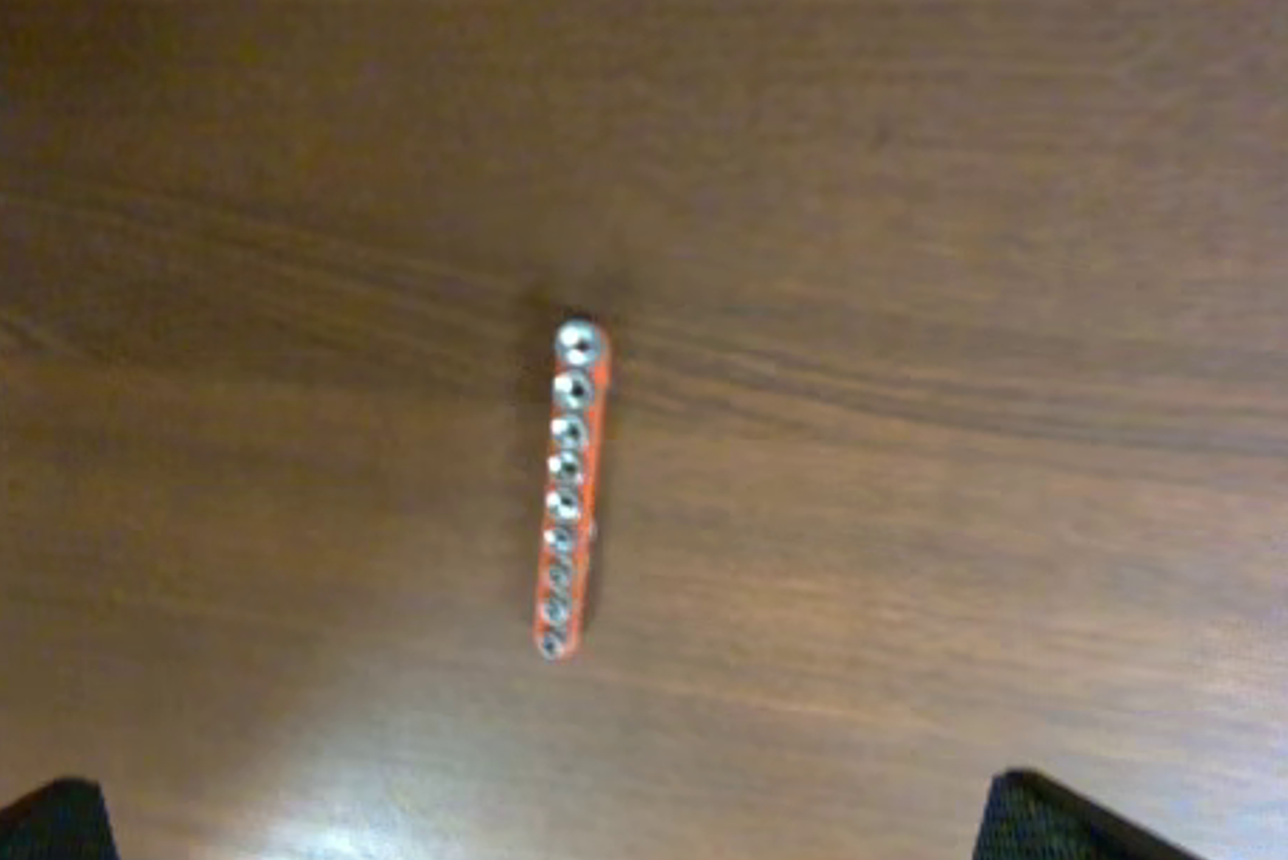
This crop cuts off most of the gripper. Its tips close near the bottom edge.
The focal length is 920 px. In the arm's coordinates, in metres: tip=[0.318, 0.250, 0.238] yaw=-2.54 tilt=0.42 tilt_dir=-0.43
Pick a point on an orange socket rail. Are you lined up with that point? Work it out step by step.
Orange socket rail: pixel (584, 345)
Where the gripper would land: (701, 528)
Error right in the image: about -0.040 m
Error up in the image: about 0.065 m
Image right, in the arm's axes = (cos(yaw), sin(yaw)) = (cos(-2.54), sin(-2.54)) = (-0.824, -0.566)
Image up, in the arm's axes = (-sin(yaw), cos(yaw)) = (0.566, -0.824)
Move = error right * image right + error up * image up = -0.040 * (-0.824, -0.566) + 0.065 * (0.566, -0.824) = (0.070, -0.031) m
New position = tip + move = (0.318, 0.250) + (0.070, -0.031) = (0.388, 0.219) m
Distance to move = sqrt(0.070^2 + (-0.031)^2) = 0.077 m
Lined up (within 0.02 m)? 0.077 >= 0.02, so no
